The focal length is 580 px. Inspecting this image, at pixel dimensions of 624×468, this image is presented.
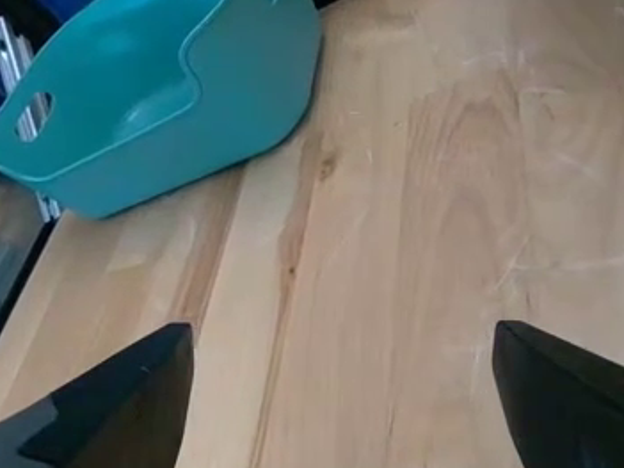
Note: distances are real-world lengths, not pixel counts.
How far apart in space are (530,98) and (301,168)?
10.8 cm

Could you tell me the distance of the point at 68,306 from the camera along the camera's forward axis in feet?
1.08

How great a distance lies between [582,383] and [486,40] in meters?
0.22

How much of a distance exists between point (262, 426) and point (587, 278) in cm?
11.6

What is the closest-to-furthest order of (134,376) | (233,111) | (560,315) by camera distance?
1. (134,376)
2. (560,315)
3. (233,111)

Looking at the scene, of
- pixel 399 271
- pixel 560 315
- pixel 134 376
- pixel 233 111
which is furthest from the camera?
pixel 233 111

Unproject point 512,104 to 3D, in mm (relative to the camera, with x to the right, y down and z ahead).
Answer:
(78, -51, 230)

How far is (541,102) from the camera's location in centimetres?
22.2

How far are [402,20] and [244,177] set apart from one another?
120mm

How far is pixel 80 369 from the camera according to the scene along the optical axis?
284 mm

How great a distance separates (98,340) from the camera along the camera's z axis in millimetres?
290

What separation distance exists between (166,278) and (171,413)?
8.12 inches

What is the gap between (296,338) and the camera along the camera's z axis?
0.22 metres

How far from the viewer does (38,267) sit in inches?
15.18

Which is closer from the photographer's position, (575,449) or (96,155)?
(575,449)

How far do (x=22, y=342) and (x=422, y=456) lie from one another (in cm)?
26.5

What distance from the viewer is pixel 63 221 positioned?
0.41m

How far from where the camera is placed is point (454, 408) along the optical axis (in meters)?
0.17

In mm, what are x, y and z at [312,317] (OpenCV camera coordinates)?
(0, 32, 220)

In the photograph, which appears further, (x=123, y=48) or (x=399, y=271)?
(x=123, y=48)

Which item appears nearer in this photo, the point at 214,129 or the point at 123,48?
the point at 214,129

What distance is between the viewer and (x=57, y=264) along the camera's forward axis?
37.2cm

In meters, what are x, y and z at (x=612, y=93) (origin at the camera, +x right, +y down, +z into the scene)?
(0.105, -0.049, 0.206)
